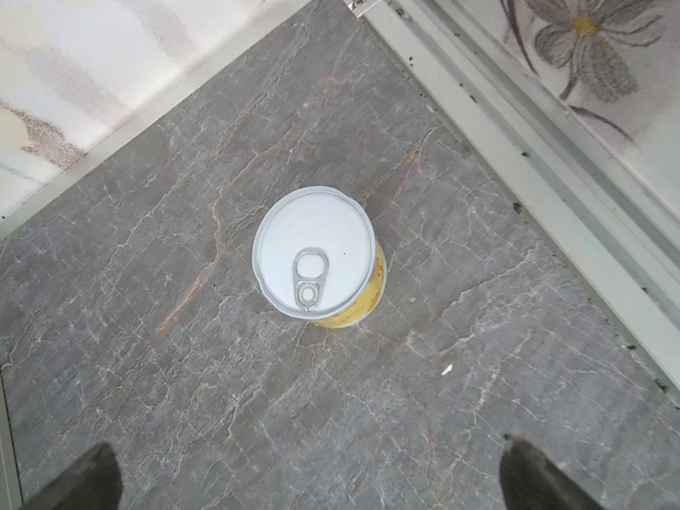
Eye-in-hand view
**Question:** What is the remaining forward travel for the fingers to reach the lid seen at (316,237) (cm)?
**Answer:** 14.8 cm.

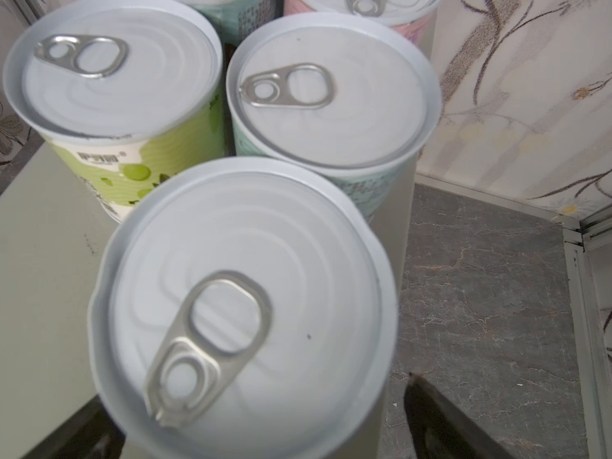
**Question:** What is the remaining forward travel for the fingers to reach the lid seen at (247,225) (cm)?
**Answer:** 1.0 cm.

